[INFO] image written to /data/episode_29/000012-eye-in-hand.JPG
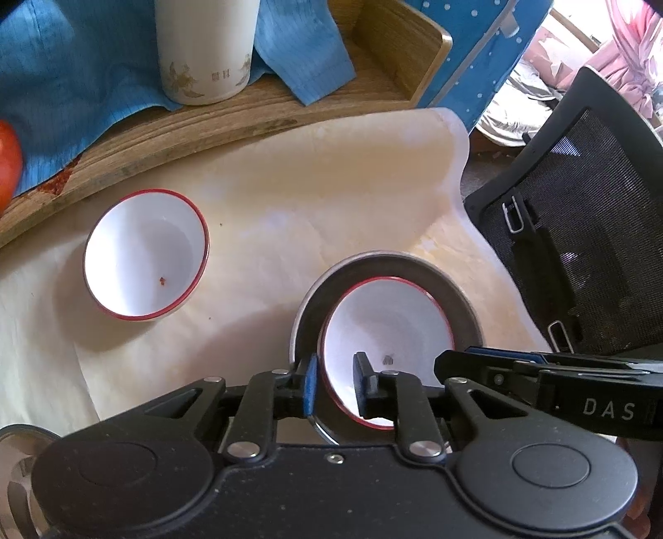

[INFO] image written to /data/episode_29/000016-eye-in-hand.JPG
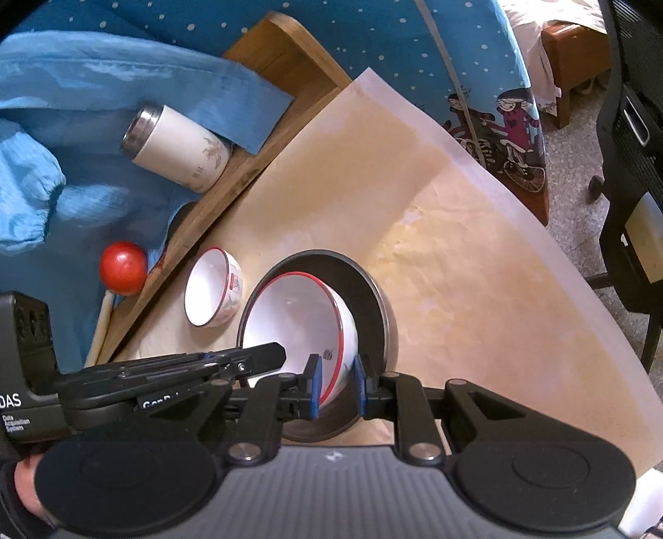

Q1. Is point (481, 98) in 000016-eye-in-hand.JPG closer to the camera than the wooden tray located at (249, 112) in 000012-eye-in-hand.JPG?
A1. No.

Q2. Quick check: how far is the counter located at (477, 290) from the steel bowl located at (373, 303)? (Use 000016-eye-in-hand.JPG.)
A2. About 2.8 inches.

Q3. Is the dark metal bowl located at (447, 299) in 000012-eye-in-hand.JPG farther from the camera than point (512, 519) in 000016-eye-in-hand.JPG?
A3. Yes.

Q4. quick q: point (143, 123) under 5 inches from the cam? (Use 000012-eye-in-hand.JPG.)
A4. No.

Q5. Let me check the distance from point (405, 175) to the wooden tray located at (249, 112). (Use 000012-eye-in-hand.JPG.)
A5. About 5.3 inches.

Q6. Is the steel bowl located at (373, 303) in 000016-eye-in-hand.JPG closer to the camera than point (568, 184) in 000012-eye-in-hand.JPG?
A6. Yes.

